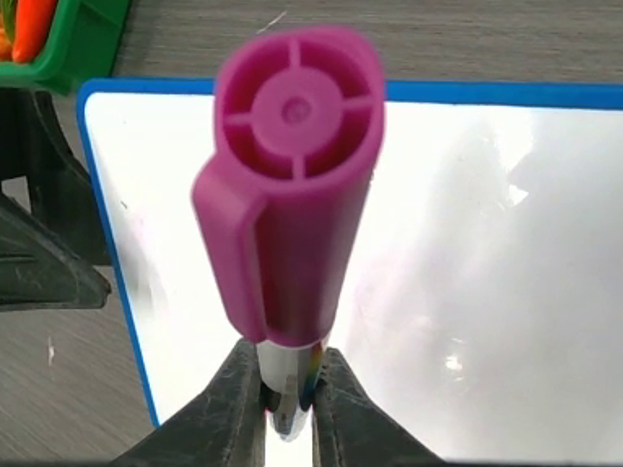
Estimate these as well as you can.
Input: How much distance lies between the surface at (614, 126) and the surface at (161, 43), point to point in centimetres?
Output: The real-world distance between the surface at (614, 126) and the surface at (161, 43) is approximately 40.5 cm.
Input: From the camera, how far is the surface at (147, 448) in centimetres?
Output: The surface at (147, 448) is at a depth of 8.2 cm.
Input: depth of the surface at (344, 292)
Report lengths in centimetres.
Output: The camera is separated from the surface at (344, 292) by 23.0 cm.
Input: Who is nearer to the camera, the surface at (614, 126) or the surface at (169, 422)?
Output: Of the two, the surface at (614, 126) and the surface at (169, 422), the one nearest the camera is the surface at (169, 422).
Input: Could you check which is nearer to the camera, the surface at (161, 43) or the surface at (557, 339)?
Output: Of the surface at (161, 43) and the surface at (557, 339), the one in front from the camera's view is the surface at (557, 339).
